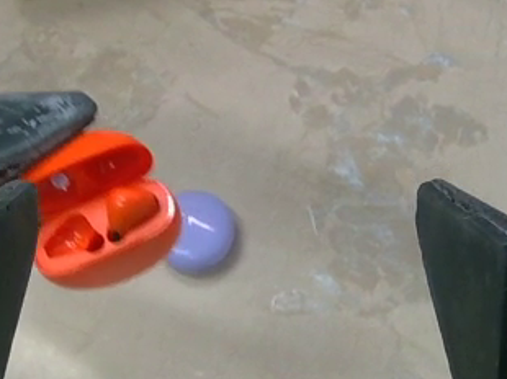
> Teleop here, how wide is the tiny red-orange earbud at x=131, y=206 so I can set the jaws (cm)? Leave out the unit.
1.6
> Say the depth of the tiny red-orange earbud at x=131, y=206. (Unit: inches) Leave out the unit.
8.2
